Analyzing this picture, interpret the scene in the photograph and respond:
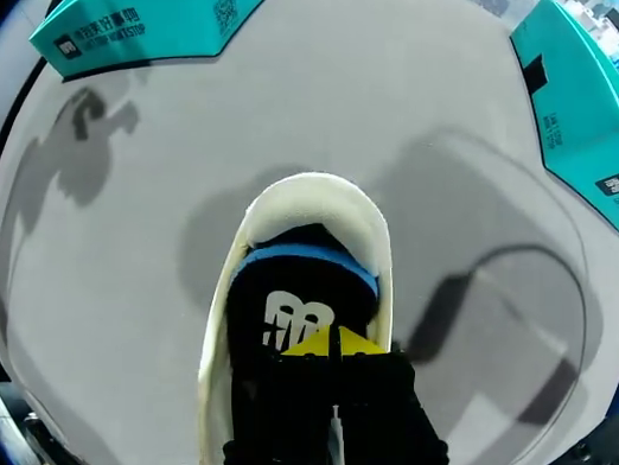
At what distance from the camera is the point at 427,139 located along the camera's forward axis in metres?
0.198

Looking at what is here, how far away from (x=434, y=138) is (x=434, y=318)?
159 mm

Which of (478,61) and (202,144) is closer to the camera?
(202,144)

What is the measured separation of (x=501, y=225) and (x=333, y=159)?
16.9cm

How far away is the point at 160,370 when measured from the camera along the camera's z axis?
6.54 inches

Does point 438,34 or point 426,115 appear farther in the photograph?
point 438,34

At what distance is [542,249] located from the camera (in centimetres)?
18.5

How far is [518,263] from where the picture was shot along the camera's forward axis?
0.183 m

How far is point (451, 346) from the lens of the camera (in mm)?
172

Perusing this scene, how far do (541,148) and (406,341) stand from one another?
11.45 inches

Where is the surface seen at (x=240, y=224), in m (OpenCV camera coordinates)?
(-0.052, -0.006, 0.185)

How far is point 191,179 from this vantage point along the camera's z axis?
0.189m

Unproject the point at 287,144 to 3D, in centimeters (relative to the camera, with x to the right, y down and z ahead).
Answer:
(-1.9, -7.1, 19.4)

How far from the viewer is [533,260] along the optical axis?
0.183 m

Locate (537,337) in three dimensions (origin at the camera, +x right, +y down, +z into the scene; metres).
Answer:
(0.247, 0.116, 0.171)

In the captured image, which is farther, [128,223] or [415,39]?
[415,39]

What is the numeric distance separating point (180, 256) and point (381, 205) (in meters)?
0.163

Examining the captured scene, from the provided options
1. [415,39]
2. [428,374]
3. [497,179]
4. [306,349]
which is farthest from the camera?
[415,39]

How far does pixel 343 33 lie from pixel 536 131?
0.896 feet

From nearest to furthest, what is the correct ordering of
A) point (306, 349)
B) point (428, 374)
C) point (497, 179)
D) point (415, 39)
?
point (306, 349)
point (428, 374)
point (497, 179)
point (415, 39)

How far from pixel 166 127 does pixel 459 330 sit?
1.054 ft

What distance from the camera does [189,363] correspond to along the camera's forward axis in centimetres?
16.8

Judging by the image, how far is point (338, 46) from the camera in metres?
0.212
